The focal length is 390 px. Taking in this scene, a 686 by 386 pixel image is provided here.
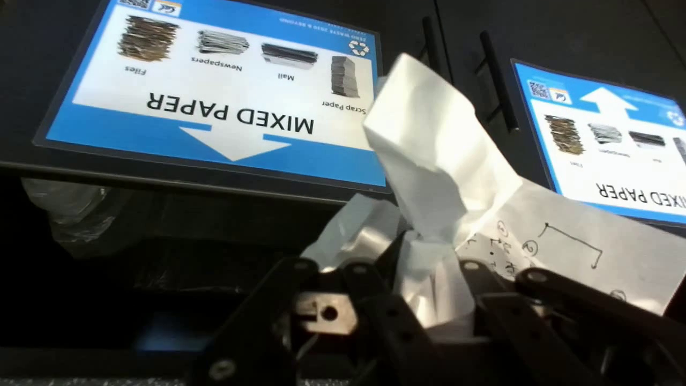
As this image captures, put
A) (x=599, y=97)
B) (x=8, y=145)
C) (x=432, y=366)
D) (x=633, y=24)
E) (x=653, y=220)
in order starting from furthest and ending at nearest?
(x=633, y=24)
(x=599, y=97)
(x=653, y=220)
(x=8, y=145)
(x=432, y=366)

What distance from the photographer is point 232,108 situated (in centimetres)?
36.8

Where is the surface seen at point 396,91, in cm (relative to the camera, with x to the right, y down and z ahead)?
(1.8, -3.6, 13.5)

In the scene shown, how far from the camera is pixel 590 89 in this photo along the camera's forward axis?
556 mm

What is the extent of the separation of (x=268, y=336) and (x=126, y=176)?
0.895 ft

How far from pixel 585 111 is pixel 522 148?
0.150 meters

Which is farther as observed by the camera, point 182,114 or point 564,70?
point 564,70

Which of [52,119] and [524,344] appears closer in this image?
[524,344]

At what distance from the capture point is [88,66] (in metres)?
0.350

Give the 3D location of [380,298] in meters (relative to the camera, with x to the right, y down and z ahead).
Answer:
(0.009, 0.026, 0.099)

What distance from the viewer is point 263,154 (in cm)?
35.2

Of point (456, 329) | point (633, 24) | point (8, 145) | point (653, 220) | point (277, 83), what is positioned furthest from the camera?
point (633, 24)

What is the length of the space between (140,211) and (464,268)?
1.634ft

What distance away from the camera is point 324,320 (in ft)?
0.342

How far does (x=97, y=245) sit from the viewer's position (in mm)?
472

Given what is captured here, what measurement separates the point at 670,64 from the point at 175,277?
88.8 cm

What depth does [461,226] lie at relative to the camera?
0.444 ft

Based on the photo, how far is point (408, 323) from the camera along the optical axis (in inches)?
3.52

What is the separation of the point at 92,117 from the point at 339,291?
12.26 inches

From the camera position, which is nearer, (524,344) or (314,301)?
(524,344)

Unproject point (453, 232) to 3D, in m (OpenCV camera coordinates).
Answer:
(0.037, 0.013, 0.135)

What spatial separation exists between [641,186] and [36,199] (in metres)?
0.660

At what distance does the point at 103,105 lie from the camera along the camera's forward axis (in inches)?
13.17
